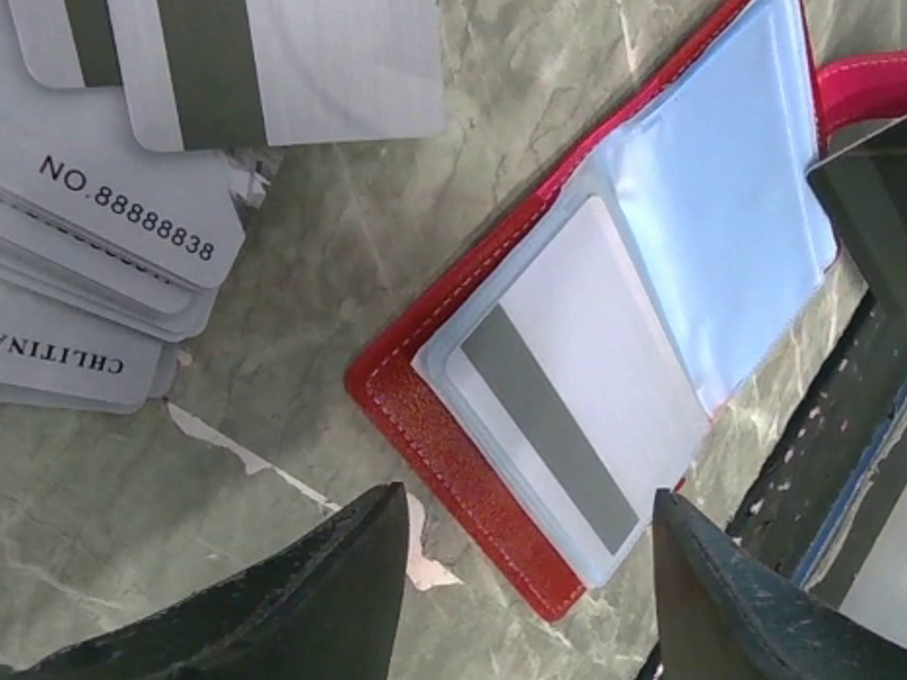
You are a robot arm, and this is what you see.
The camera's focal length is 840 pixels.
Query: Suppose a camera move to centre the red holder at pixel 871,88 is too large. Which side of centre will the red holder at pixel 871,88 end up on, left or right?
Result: Left.
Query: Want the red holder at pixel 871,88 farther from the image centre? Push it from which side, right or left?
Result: Left.
